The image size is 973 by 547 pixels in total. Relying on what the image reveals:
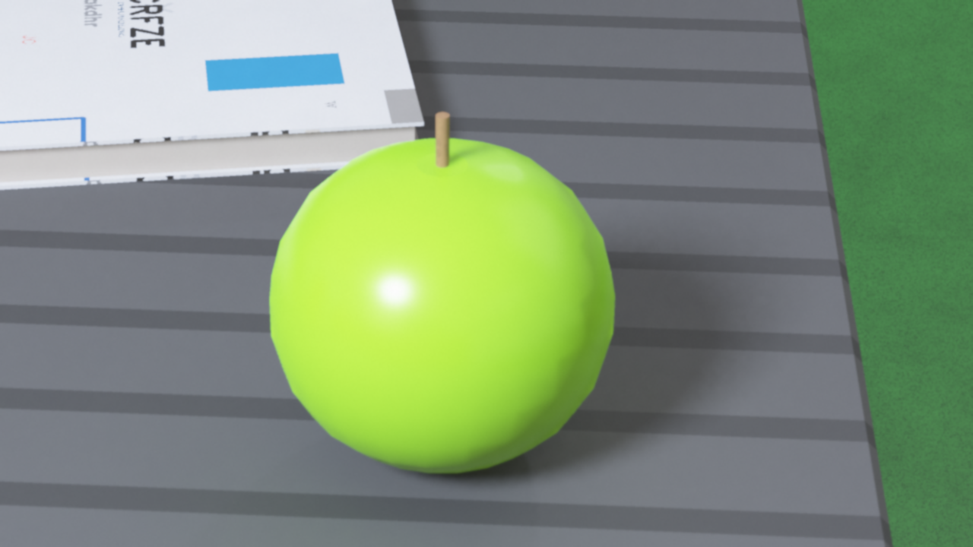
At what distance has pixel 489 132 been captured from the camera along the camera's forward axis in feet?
1.808

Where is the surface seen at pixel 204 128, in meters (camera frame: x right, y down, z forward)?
(-0.066, -0.034, 0.527)

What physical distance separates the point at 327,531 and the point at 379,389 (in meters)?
0.033

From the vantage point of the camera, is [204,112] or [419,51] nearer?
[204,112]

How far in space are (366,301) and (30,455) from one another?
0.270 feet

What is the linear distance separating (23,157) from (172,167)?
35 mm

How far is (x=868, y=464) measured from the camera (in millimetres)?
435

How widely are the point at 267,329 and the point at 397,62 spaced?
108 millimetres

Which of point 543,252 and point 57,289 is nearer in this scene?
point 543,252

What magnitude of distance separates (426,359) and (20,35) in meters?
0.217

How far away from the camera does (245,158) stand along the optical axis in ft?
1.741

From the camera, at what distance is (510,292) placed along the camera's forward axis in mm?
397

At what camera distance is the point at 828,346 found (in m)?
0.471

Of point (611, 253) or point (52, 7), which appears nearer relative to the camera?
point (611, 253)

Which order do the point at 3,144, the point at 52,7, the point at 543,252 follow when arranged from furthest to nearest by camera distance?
the point at 52,7
the point at 3,144
the point at 543,252

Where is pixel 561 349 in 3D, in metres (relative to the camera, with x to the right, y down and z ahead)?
(0.013, 0.014, 0.404)

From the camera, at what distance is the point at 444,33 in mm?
599

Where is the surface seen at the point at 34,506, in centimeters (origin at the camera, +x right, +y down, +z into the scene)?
(-8.5, 4.4, 42.1)

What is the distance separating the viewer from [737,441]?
1.449ft

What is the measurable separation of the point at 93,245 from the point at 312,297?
0.376ft

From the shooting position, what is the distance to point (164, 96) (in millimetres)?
541

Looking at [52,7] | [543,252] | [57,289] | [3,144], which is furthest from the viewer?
[52,7]

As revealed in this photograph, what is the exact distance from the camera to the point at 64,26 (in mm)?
574
